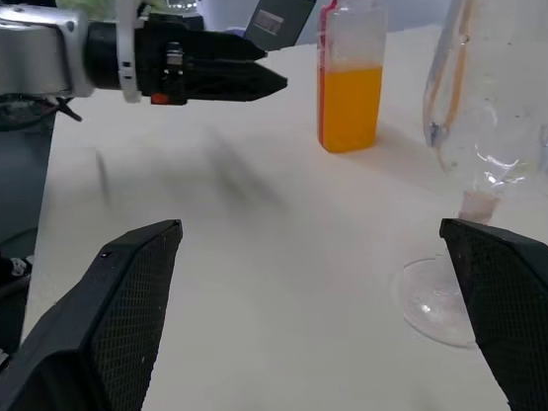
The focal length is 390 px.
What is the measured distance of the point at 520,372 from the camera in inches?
2.84

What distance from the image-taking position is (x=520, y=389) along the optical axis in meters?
0.072

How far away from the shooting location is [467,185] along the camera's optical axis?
0.569ft

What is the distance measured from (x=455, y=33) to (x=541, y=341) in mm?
124

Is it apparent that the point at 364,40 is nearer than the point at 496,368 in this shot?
No

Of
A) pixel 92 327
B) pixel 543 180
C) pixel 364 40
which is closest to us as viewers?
pixel 92 327

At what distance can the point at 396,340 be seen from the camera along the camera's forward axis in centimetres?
21.1

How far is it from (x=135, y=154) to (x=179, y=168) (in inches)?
2.55

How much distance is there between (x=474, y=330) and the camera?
89 mm

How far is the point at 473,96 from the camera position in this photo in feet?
0.503

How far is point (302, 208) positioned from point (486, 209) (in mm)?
159

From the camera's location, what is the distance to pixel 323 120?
1.243 feet

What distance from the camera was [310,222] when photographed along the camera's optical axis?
0.303 metres

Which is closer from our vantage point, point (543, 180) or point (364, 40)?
point (543, 180)

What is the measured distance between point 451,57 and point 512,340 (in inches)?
4.66

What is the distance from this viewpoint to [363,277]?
0.253 meters

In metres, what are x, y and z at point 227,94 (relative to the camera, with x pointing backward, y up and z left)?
(-0.283, 0.082, 0.034)

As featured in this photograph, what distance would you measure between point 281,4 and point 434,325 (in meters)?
0.875

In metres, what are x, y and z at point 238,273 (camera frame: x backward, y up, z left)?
(-0.262, -0.045, 0.024)

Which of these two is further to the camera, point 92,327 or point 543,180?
point 543,180

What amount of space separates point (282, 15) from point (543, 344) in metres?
0.954

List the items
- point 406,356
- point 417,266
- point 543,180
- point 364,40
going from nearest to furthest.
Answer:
1. point 543,180
2. point 406,356
3. point 417,266
4. point 364,40

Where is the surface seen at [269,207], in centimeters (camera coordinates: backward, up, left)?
(-32.2, -0.2, 0.4)
